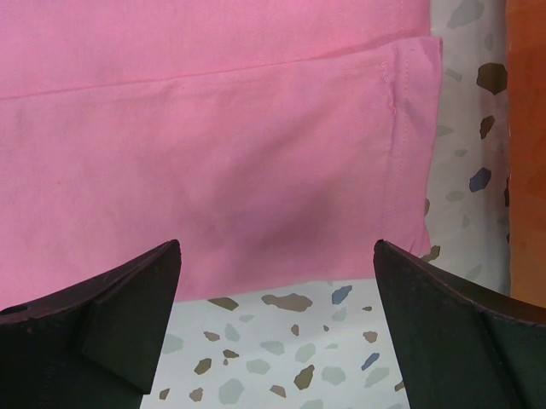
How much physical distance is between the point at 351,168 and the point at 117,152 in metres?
0.125

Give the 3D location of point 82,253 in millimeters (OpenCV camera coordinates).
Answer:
(-109, 24, 183)

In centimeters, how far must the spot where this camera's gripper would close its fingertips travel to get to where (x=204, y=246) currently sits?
5.8

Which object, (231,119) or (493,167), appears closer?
(231,119)

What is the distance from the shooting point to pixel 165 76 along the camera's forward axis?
0.536 ft

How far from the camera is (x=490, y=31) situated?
0.578ft

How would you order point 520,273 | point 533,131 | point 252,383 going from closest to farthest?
point 533,131, point 520,273, point 252,383

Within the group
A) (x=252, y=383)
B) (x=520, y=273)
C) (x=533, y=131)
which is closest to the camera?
(x=533, y=131)

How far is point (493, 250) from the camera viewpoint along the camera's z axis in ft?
0.707

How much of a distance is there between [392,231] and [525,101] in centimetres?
9.2

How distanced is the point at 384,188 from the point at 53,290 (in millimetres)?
197

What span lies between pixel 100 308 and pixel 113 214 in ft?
0.355

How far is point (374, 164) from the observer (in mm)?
189

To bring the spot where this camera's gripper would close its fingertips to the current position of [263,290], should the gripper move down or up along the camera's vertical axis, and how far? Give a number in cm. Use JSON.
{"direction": "down", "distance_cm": 3.1}

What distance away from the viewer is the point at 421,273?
10.3 cm

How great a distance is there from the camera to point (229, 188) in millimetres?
183

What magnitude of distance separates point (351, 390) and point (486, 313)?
0.194 metres

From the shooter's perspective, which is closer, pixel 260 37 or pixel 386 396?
pixel 260 37

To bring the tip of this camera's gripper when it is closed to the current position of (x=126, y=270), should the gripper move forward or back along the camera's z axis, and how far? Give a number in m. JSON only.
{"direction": "back", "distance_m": 0.044}

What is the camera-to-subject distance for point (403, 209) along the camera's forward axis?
199mm

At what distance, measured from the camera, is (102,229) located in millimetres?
180

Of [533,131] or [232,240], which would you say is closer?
[533,131]

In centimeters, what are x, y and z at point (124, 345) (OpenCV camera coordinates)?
(-4.5, 3.9, 9.6)

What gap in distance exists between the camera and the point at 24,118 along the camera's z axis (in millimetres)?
161

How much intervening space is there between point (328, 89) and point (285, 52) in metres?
0.029

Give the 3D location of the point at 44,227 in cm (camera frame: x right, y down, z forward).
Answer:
(-12.5, 1.0, 17.6)

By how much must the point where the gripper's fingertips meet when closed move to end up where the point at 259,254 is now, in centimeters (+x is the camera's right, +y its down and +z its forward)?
(-1.0, 0.8, 4.6)
